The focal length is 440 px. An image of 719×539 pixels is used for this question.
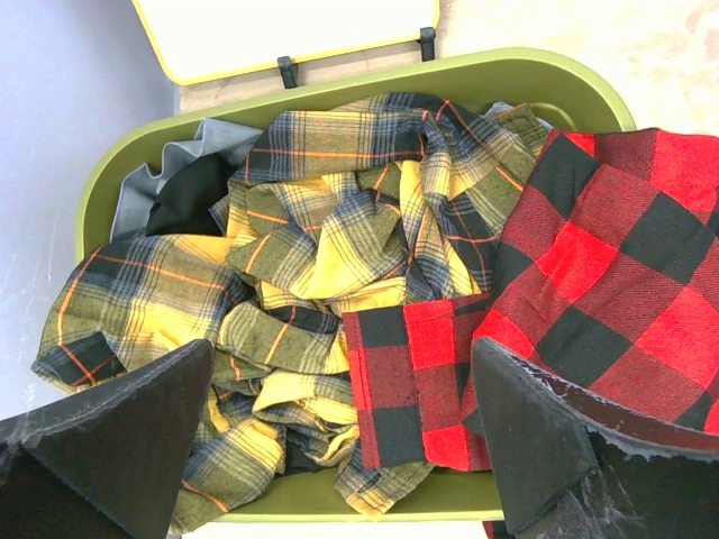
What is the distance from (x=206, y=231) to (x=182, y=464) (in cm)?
24.5

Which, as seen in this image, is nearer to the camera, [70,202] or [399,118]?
[399,118]

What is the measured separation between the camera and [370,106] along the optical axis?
0.297 meters

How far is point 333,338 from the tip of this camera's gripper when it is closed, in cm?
17.1

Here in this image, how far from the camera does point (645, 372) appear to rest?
22.7 centimetres

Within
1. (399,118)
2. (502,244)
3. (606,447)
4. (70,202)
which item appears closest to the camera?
(606,447)

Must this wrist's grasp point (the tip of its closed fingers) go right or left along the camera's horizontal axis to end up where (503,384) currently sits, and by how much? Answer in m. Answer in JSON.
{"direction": "right", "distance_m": 0.045}

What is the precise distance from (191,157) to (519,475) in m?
0.304

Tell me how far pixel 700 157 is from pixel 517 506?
21.9 cm

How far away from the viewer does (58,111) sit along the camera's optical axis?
0.398 metres

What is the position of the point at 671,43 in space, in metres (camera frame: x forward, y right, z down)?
(0.404, 0.286, -0.215)

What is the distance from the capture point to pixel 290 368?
30.4cm

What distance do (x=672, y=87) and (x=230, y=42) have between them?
0.432 metres

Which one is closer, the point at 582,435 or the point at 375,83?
the point at 582,435

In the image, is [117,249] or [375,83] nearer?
[375,83]

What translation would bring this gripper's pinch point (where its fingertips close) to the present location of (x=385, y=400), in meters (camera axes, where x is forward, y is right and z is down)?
(0.131, 0.021, 0.056)

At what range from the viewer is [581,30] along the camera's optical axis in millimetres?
422

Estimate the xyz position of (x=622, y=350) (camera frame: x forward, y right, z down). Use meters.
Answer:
(0.233, 0.139, 0.042)

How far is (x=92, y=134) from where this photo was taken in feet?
1.421

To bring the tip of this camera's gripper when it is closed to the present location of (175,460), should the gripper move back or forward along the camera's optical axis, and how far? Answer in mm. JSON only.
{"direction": "back", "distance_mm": 31}

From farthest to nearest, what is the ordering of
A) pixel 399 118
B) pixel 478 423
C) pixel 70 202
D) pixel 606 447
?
pixel 70 202, pixel 399 118, pixel 478 423, pixel 606 447

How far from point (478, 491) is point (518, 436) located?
0.189 metres

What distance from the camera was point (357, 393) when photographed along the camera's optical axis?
28.4cm

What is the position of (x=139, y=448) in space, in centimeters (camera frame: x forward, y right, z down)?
(9.8, -5.1, 4.0)

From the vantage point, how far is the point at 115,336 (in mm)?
281

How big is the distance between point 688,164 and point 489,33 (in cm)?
28.7

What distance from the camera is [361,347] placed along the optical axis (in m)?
0.286
